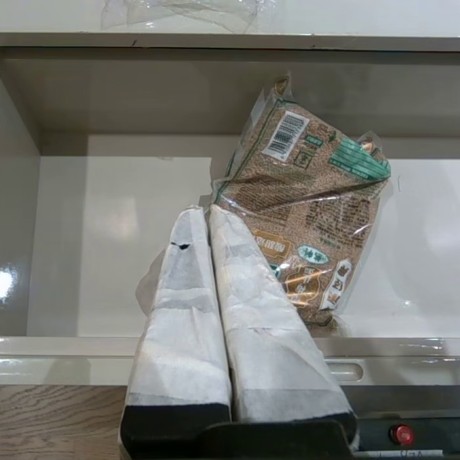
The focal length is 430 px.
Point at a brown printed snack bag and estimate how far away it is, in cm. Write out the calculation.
Pixel: (300, 187)
Edge pixels: (229, 166), (367, 238)
Apparent span = sqrt((367 - 229)**2 + (238 - 166)**2) = 156 px
Real span ~ 18.0 cm
Depth = focal length * real span / apparent span = 430 * 18.0 / 156 = 49.6 cm
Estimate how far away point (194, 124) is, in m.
0.550
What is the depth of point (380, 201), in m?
0.560
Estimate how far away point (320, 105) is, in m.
0.492
